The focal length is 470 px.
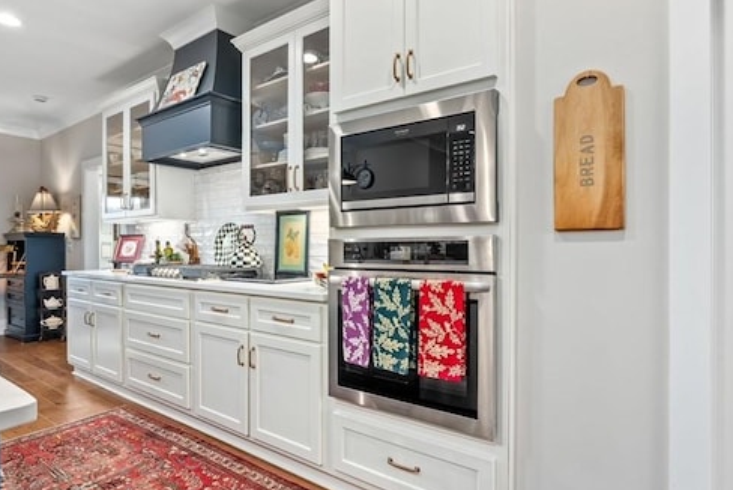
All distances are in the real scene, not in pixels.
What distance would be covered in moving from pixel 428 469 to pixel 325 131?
179 centimetres

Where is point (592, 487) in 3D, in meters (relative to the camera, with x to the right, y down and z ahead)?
(0.74, 0.79, 1.52)

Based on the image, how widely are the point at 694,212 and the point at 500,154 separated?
0.61 meters

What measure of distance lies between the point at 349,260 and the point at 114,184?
10.2 feet

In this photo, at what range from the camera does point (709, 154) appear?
1333 millimetres

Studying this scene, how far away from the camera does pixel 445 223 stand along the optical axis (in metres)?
1.75

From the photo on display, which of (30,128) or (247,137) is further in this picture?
(30,128)

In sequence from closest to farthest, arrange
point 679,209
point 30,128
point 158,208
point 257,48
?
point 679,209
point 257,48
point 158,208
point 30,128

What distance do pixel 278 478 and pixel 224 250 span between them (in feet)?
5.76

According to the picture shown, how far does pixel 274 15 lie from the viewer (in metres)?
3.19

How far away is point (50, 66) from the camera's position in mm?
3996

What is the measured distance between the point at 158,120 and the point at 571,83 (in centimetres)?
293

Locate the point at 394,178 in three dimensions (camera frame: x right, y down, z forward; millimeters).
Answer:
(114, -274, 1905)

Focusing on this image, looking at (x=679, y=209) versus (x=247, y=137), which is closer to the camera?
(x=679, y=209)

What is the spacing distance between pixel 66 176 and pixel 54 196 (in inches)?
15.0

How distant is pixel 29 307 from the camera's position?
523cm

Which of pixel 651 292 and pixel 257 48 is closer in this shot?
pixel 651 292

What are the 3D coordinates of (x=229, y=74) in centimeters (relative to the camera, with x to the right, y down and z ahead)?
(-94, -116, 317)

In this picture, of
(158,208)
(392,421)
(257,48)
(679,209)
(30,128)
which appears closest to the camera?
(679,209)

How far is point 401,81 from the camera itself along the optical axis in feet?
6.17

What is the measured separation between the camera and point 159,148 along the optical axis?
3422 mm

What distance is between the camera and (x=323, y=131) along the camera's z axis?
8.67 feet

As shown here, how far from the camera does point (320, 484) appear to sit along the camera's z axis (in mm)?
2177
